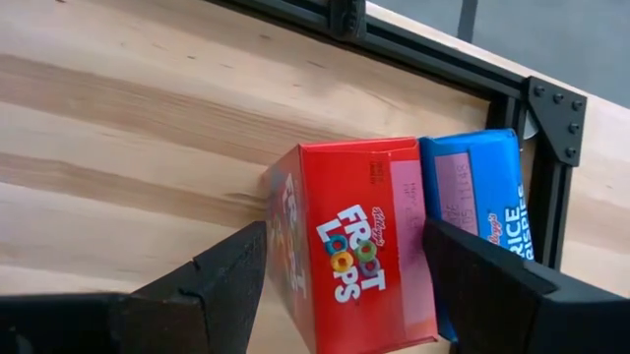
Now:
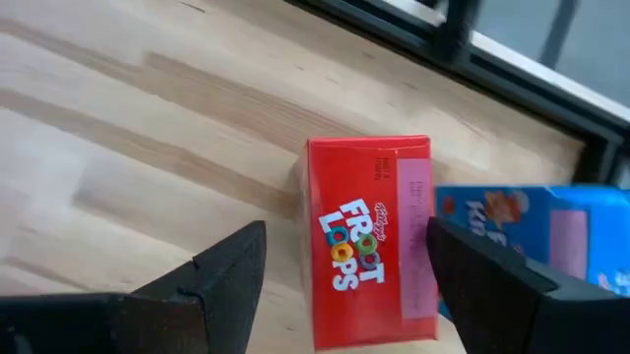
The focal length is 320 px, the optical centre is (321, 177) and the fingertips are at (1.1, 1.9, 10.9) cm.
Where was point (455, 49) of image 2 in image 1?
[350, 21]
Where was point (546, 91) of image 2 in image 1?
[446, 55]
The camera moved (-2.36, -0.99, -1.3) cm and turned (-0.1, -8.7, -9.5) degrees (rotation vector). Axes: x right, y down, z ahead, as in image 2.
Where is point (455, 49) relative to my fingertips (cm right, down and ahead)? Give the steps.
Match in image 1: (350, 21)
Lens distortion: small
Without the rotation = (350, 21) rotated by (0.1, 8.7, 9.5) degrees = (427, 27)
Disparity in x = 427 - 455 = -28 px
Pixels from centre = 427 - 321 = 106 px
Depth = (focal length * move right - pixels from centre * move ahead) / disparity = (320 * (-2.36) - 106 * (-1.3)) / (-28) = (-755.2 - (-137.8)) / (-28) = -617.4 / (-28) = 22.1 cm
Right of the camera = (x - centre x) * depth / focal length = (455 - 321) * 22.1 / 320 = 9.3 cm
Down from the camera = (y - centre y) * depth / focal length = (49 - 177) * 22.1 / 320 = -8.8 cm
From the fingertips = (right, down, depth) - fingertips = (9.3, -8.8, 22.1) - (1.1, 1.9, 10.9) = (8.2, -10.7, 11.2) cm
If I closed now, would that point be between the fingertips? no
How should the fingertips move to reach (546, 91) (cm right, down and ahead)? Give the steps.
Match in image 1: (446, 55)
Lens distortion: small, but the shift is too small to rely on once the turn is undone
Estimated depth ≈ 23.6 cm
Right of the camera ≈ 16.8 cm
Down from the camera ≈ -6.4 cm
From the fingertips = (right, down, depth) - fingertips = (16.8, -6.4, 23.6) - (1.1, 1.9, 10.9) = (15.7, -8.3, 12.7) cm
If I closed now, would that point be between the fingertips? no
